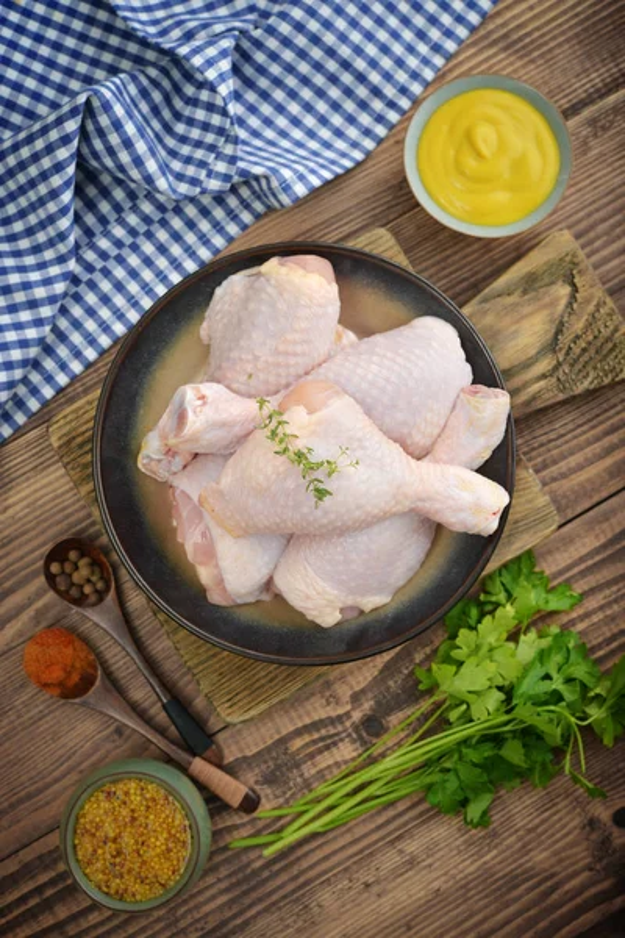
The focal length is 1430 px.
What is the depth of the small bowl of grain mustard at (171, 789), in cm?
81.8
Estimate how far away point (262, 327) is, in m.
0.759
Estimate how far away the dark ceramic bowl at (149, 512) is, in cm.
79.3
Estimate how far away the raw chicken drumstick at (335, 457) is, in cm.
73.7
